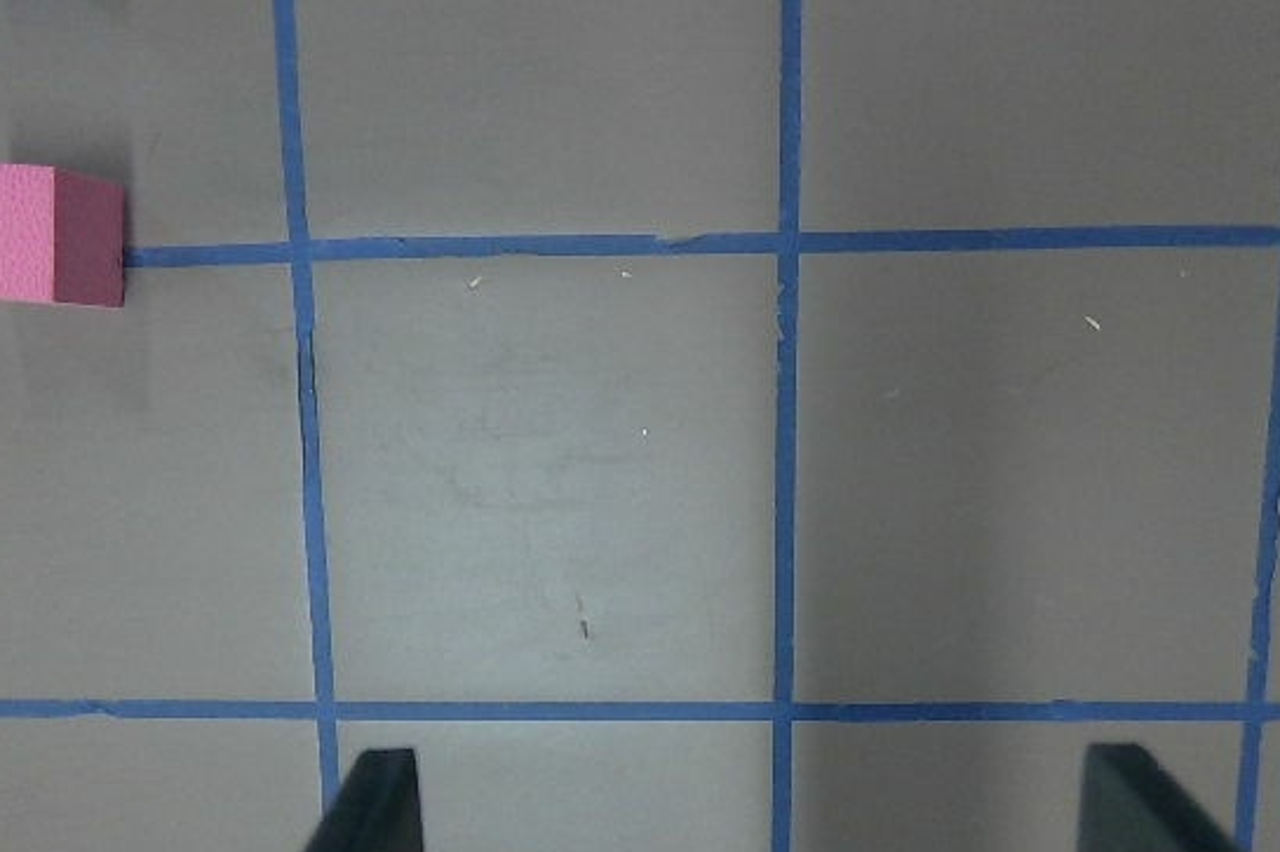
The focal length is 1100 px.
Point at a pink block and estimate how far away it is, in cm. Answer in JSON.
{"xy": [24, 231], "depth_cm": 48.6}
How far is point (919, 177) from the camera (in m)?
0.525
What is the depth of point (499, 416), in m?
0.551
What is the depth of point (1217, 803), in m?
0.570
